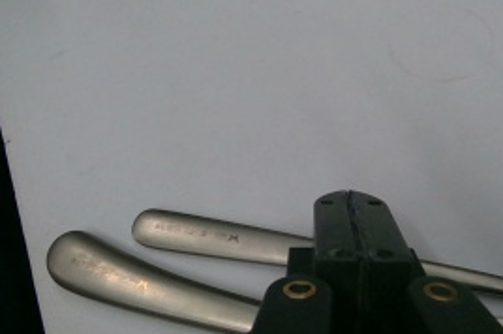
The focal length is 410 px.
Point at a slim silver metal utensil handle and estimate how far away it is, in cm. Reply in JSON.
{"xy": [91, 267], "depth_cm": 13.5}
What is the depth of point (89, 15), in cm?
19.1
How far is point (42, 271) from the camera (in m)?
0.141
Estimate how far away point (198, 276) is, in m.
0.131
